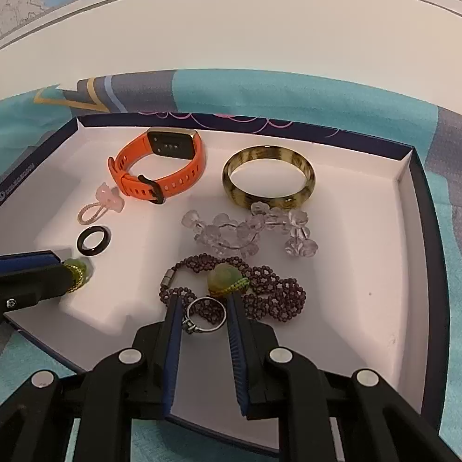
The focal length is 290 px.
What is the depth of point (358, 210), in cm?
16.1
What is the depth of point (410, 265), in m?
0.13
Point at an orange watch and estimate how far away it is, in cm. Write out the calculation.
Location: (163, 142)
Edge pixels: (119, 188), (201, 139)
Size in the image = √((201 - 119)² + (188 - 139)²) = 96 px
Actual size ≈ 6.6 cm
Depth = focal length × actual size / size in the image = 290 × 6.6 / 96 = 19.9 cm
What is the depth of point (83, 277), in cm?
15.5
